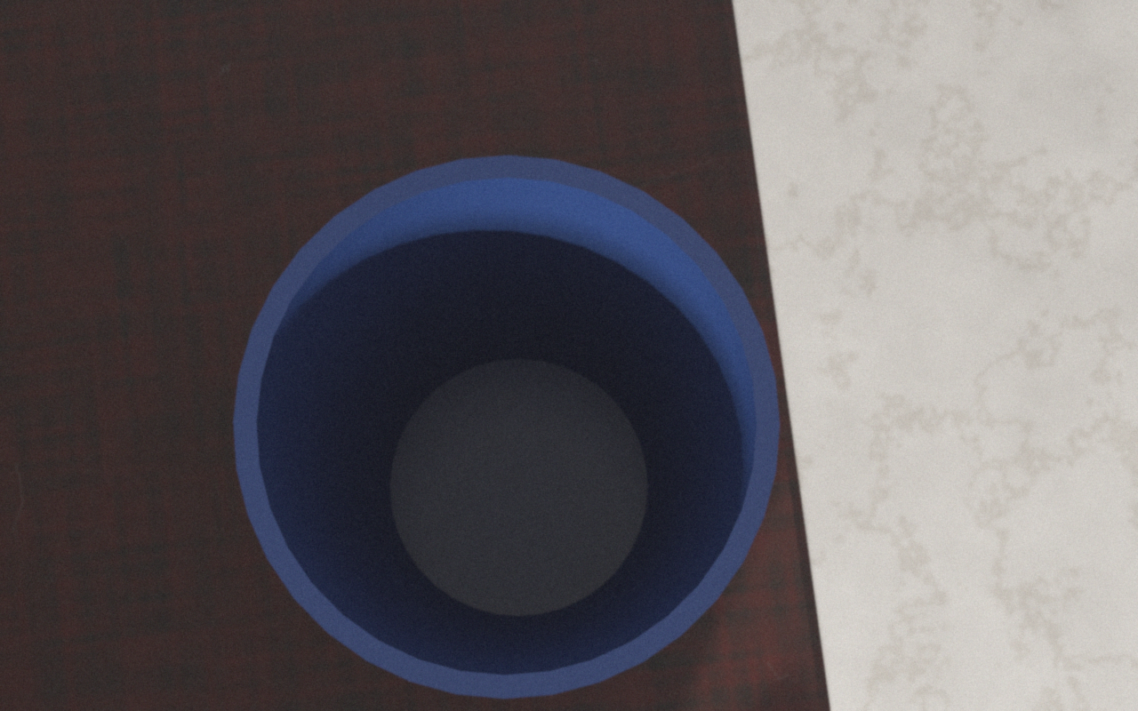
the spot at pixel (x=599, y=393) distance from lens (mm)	434
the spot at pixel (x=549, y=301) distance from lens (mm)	395
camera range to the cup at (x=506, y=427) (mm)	433
